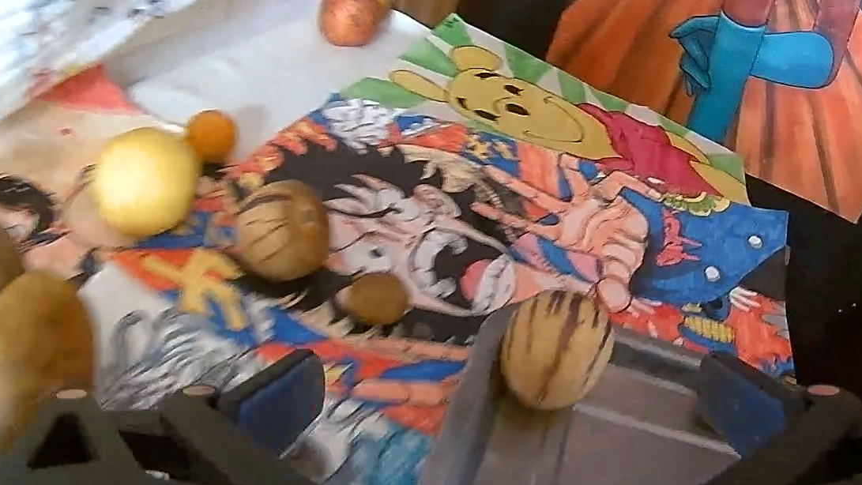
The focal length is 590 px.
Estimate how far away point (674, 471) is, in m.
0.24
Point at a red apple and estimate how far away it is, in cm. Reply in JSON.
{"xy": [348, 18], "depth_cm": 51.9}
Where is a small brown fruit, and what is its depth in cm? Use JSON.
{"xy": [376, 296], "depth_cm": 26.1}
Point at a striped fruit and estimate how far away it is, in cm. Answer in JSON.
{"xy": [558, 348], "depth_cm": 23.6}
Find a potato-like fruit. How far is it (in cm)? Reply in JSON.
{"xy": [28, 340], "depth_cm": 13.8}
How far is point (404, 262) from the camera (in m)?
0.31
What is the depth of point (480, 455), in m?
0.22
